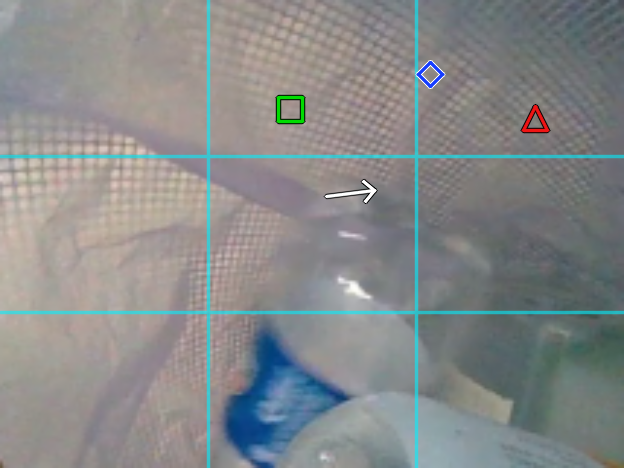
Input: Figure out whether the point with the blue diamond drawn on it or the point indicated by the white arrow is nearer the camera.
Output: The point with the blue diamond drawn on it.
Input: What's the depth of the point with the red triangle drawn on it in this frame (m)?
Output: About 0.19 m.
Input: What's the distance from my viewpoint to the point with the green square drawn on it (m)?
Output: About 0.17 m.
